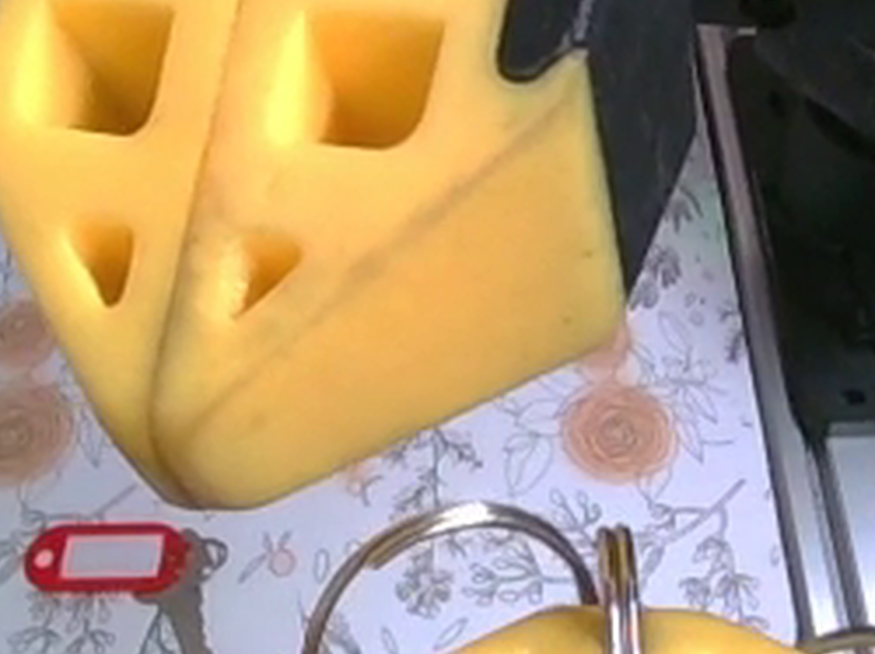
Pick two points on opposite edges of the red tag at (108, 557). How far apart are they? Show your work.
Actual size ≈ 4.9 cm
Edge pixels: (26, 557), (183, 557)
Size in the image = 183 - 26 = 157 px
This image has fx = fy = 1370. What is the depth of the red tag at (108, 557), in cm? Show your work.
Distance from the camera = focal length * actual size / size in the image = 1370 * 4.9 / 157 = 42.8 cm
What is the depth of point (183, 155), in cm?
9.6
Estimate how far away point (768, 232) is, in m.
0.53
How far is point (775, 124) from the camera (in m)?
0.53
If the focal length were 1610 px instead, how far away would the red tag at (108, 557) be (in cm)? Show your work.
Distance from the camera = focal length * actual size / size in the image = 1610 * 4.9 / 157 = 50.2 cm
